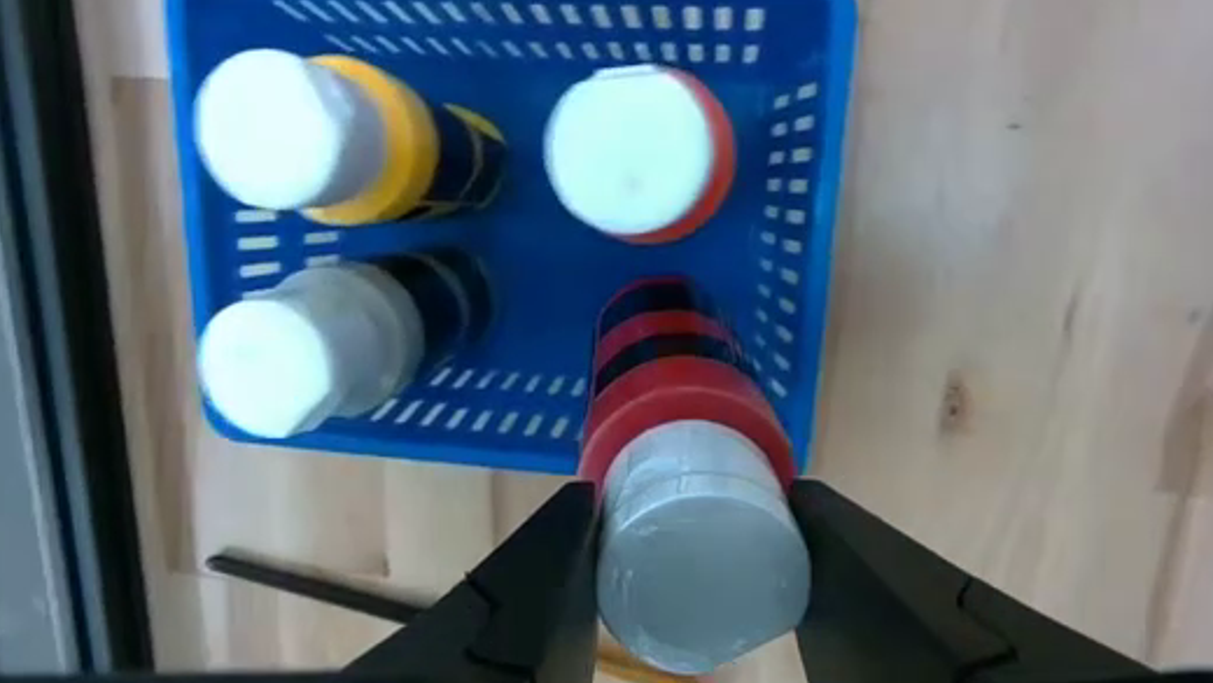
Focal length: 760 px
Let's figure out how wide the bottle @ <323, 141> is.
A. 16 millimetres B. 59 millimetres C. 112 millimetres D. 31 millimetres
D
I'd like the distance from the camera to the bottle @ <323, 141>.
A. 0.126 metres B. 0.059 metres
A
